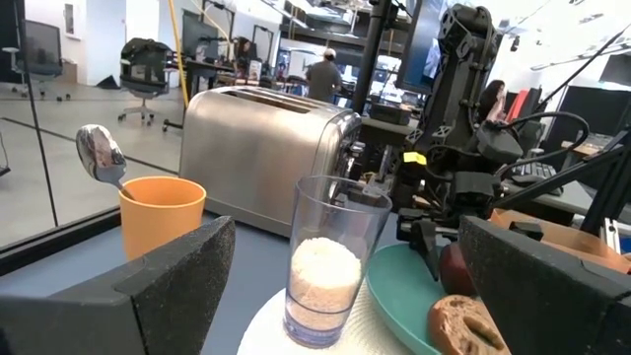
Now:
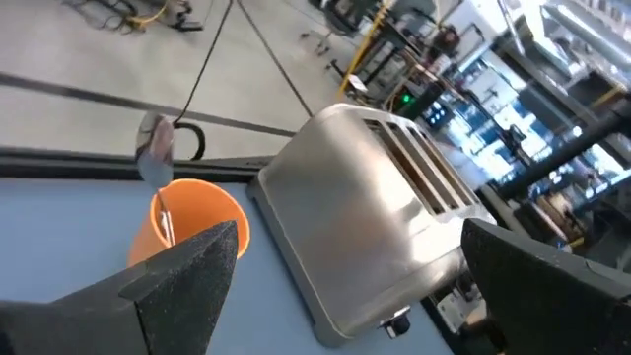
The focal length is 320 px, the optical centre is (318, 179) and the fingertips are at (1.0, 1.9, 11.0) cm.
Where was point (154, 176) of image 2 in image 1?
[110, 176]
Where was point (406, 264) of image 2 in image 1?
[310, 148]
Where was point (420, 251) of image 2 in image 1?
[311, 135]
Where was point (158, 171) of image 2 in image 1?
[111, 172]
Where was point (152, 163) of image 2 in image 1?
[105, 169]
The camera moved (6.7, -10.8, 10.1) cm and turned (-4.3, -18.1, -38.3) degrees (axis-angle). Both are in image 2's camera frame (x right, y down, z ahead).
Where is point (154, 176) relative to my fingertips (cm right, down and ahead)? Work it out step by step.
In image 1: (110, 176)
Lens distortion: small
With the camera's turn undone = (110, 176) rotated by (4.3, 18.1, 38.3) degrees = (271, 71)
Parallax in x = 271 − 154 = 117 px
Pixels from centre = 271 − 318 = -47 px
Depth = (focal length × move right − pixels from centre × move ahead) / parallax = (320 × 6.7 − (-47) × 10.1) / 117 = (2144 − (-474.7)) / 117 = 2618.7 / 117 = 22.4 cm
Right of the camera = (x − centre x) × depth / focal length = (154 − 318) × 22.4 / 320 = -11.5 cm
Down from the camera = (y − centre y) × depth / focal length = (176 − 179) × 22.4 / 320 = -0.2 cm
From the fingertips = (right, down, depth) − fingertips = (-11.5, -0.2, 22.4) − (1.0, 1.9, 11.0) = (-12.5, -2.1, 11.4) cm
Would the fingertips close on that exact spot? no
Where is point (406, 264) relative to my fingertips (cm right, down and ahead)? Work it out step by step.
In image 1: (310, 148)
Lens distortion: small
With the camera's turn undone = (310, 148) rotated by (4.3, 18.1, 38.3) degrees = (437, 159)
Parallax in y = 159 − 264 = -105 px
Pixels from centre = 159 − 179 = -20 px
Depth = (focal length × move down − pixels from centre × move ahead) / parallax = (320 × (-10.8) − (-20) × 10.1) / (-105) = (-3456 − (-202)) / (-105) = -3254 / (-105) = 31.0 cm
Right of the camera = (x − centre x) × depth / focal length = (406 − 318) × 31.0 / 320 = 8.5 cm
Down from the camera = (y − centre y) × depth / focal length = (264 − 179) × 31.0 / 320 = 8.2 cm
From the fingertips = (right, down, depth) − fingertips = (8.5, 8.2, 31.0) − (1.0, 1.9, 11.0) = (7.5, 6.3, 20.0) cm
Would the fingertips close on that exact spot? no
